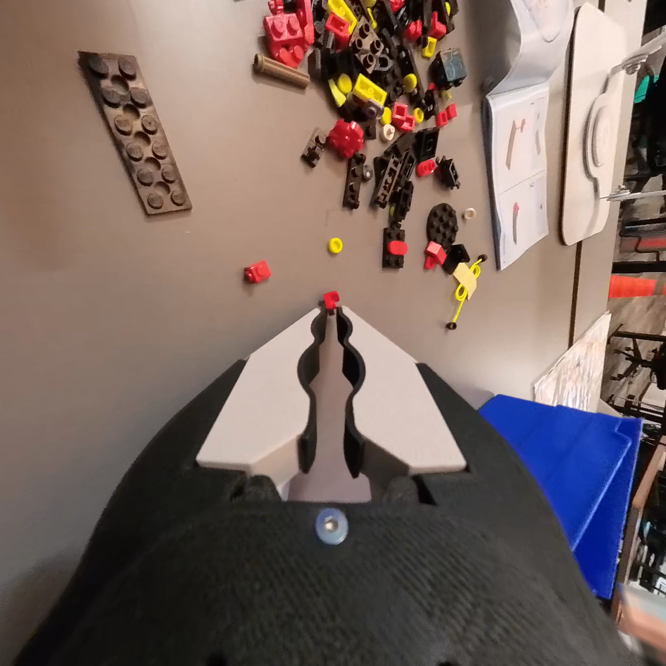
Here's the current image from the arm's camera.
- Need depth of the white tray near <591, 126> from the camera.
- ~12.1 inches
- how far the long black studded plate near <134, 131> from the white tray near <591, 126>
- ~17.3 inches
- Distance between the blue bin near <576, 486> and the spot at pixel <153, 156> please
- ~10.9 inches
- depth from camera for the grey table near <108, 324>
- ~4.1 inches
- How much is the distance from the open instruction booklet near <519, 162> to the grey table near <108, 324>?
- ~12.6 inches
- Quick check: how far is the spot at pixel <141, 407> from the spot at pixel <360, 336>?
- ~3.7 inches
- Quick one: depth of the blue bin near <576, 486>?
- ~6.8 inches
